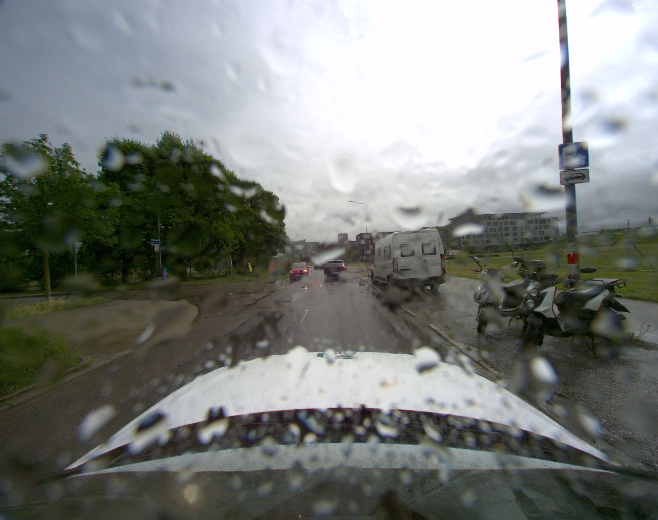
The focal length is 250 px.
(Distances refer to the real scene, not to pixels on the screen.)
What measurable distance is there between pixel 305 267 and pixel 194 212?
533 inches

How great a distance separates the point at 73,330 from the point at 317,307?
5265 millimetres

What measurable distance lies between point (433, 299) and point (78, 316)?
11835mm

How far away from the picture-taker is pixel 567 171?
427 centimetres

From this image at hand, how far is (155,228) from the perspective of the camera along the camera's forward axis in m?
21.1

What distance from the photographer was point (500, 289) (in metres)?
4.84

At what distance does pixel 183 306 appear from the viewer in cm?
997

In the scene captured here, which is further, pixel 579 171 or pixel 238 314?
pixel 238 314

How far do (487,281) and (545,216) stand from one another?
1.44 metres

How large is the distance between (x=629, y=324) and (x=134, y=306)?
1487 centimetres

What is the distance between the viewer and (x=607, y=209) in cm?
393

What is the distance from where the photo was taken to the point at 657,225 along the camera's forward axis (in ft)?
32.0

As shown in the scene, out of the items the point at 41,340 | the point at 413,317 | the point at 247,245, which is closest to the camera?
the point at 41,340

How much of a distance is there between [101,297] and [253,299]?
28.8 ft

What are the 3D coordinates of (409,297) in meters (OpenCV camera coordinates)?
(2.78, 1.42, 9.08)

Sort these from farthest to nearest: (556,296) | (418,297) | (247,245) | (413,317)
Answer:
1. (247,245)
2. (418,297)
3. (413,317)
4. (556,296)

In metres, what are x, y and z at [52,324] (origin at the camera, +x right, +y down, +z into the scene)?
(-4.92, 1.14, 4.30)

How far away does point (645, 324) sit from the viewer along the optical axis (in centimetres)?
427

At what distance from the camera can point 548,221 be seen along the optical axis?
426 centimetres

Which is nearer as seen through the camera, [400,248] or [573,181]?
[573,181]

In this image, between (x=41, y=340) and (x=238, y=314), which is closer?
(x=41, y=340)

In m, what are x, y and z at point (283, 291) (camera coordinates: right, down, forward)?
(-2.55, 1.65, 12.48)

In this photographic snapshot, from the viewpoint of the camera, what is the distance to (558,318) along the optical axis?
153 inches
